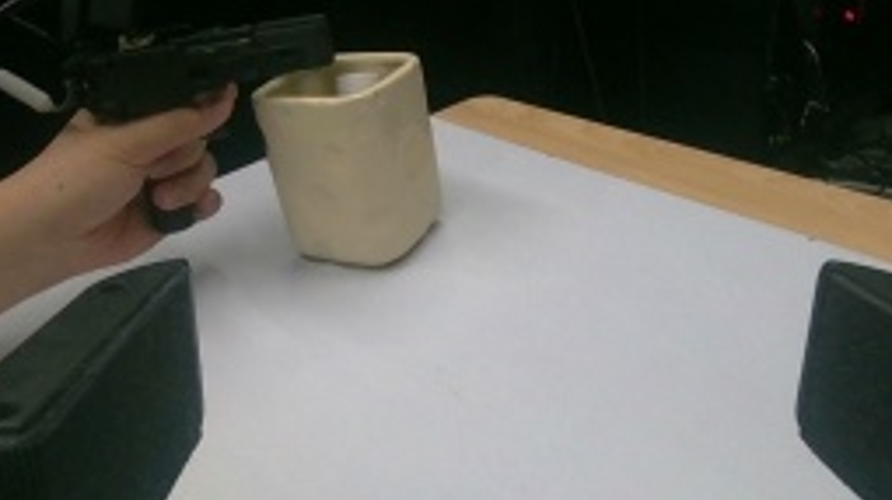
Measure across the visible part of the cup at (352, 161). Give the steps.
True span ≈ 9.2 cm
Endpoints: (275, 174), (430, 149)
Span in the image = √((430 - 275)² + (174 - 149)²) = 157 px
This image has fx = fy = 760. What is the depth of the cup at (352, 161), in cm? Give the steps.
Distance = focal length × true span / span in the image = 760 × 9.2 / 157 = 44.5 cm
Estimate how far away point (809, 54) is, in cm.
177.6
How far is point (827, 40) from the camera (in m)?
1.82
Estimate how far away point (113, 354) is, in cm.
7.8
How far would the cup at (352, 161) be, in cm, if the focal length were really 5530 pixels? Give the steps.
Distance = focal length × true span / span in the image = 5530 × 9.2 / 157 = 324.1 cm
